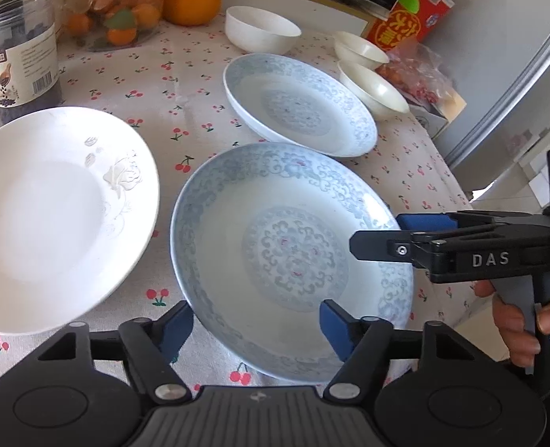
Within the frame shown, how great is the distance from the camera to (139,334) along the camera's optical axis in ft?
0.269

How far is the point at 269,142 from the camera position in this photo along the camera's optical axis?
22.6cm

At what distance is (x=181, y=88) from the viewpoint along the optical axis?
27.5 cm

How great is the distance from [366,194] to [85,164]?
8.85 inches

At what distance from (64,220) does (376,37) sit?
0.892 m

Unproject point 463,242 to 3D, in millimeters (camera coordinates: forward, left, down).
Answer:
(122, -91, 8)

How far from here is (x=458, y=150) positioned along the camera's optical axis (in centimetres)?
79.6

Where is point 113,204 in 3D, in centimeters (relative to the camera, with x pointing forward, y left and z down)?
(17.8, 10.8, -1.4)

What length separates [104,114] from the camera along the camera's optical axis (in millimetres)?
186

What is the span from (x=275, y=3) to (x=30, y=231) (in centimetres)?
57.1

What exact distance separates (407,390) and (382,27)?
91.5 cm

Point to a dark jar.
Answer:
(20, 55)

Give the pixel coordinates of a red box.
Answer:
[413, 15]

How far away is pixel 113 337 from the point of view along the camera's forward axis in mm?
81

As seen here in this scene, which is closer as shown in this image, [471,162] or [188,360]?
[188,360]

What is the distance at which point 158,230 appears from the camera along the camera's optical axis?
0.615ft

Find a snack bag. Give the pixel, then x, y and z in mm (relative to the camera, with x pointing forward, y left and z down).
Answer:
(422, 74), at (648, -399, -401)

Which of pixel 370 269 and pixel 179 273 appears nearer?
pixel 179 273

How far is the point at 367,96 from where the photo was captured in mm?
325

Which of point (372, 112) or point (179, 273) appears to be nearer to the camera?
point (179, 273)
